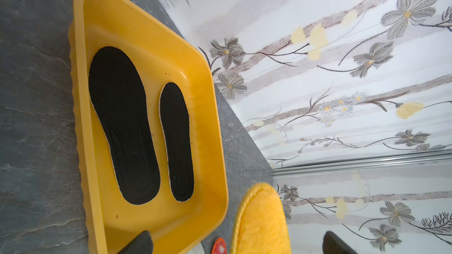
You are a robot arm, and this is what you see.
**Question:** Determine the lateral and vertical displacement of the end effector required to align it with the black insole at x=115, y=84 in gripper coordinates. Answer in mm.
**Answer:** 191 mm left, then 54 mm up

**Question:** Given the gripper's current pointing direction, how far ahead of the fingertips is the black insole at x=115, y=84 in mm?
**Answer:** 207 mm

